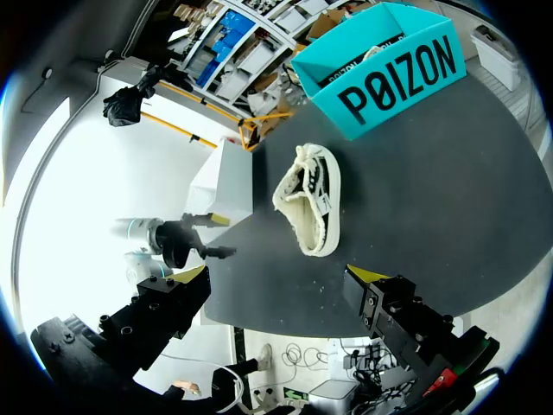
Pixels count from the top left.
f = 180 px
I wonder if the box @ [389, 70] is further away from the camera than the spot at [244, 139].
No.
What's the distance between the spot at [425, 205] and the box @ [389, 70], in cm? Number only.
25.0
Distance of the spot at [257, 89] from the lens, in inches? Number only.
85.9
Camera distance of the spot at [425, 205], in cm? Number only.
23.2
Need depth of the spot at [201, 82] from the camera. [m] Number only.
1.819
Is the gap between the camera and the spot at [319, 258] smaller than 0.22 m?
No.
